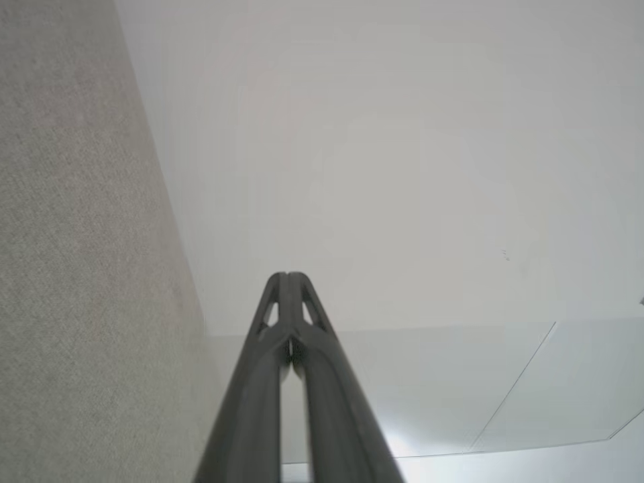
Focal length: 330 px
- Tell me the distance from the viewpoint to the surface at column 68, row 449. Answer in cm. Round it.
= 19
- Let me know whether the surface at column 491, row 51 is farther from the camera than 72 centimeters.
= no
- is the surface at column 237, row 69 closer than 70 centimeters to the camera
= yes
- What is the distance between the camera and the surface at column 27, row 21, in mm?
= 166
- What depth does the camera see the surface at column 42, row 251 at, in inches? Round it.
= 7
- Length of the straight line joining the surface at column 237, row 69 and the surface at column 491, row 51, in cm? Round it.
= 35
